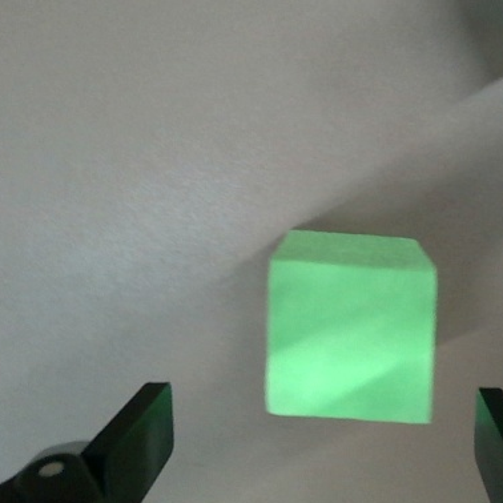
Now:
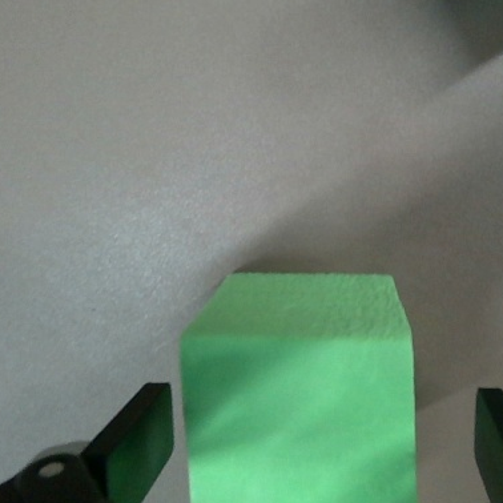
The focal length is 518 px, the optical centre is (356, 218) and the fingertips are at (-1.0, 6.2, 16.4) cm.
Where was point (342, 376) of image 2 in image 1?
[385, 295]
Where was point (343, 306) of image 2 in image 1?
[383, 253]
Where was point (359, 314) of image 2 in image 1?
[396, 257]
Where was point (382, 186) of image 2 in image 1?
[412, 169]
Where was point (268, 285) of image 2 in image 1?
[322, 238]
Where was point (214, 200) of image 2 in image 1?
[281, 171]
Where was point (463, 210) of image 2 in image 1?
[474, 192]
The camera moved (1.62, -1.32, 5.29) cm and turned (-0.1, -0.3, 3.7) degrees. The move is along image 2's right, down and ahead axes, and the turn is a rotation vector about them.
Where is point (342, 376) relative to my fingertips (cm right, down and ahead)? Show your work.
In image 1: (385, 295)
Lens distortion: small
Without the rotation = (385, 295) rotated by (0.1, 0.3, -3.7) degrees = (393, 292)
Shift in y = 292 - 376 = -84 px
Pixels from centre = 292 - 218 = 74 px
Depth = (focal length * move down - pixels from centre * move ahead) / shift = (518 * (-1.32) - 74 * 5.29) / (-84) = (-683.76 - 391.46) / (-84) = -1075.22 / (-84) = 12.8 cm
Right of the camera = (x - centre x) * depth / focal length = (342 - 356) * 12.8 / 518 = -0.3 cm
Down from the camera = (y - centre y) * depth / focal length = (376 - 218) * 12.8 / 518 = 3.9 cm
Offset = (right, down, depth) - fingertips = (-0.3, 3.9, 12.8) - (-1.0, 6.2, 16.4) = (0.7, -2.3, -3.6) cm
Is that point where the fingertips would close? no
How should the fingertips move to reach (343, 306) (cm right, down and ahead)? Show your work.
In image 1: (383, 253)
Lens distortion: small
Without the rotation = (383, 253) rotated by (0.1, 0.3, -3.7) degrees = (388, 250)
Shift in y = 250 - 306 = -56 px
Pixels from centre = 250 - 218 = 32 px
Depth = (focal length * move down - pixels from centre * move ahead) / shift = (518 * (-1.32) - 32 * 5.29) / (-56) = (-683.76 - 169.28) / (-56) = -853.04 / (-56) = 15.2 cm
Right of the camera = (x - centre x) * depth / focal length = (343 - 356) * 15.2 / 518 = -0.4 cm
Down from the camera = (y - centre y) * depth / focal length = (306 - 218) * 15.2 / 518 = 2.6 cm
Offset = (right, down, depth) - fingertips = (-0.4, 2.6, 15.2) - (-1.0, 6.2, 16.4) = (0.6, -3.6, -1.2) cm
Is that point where the fingertips would close? no
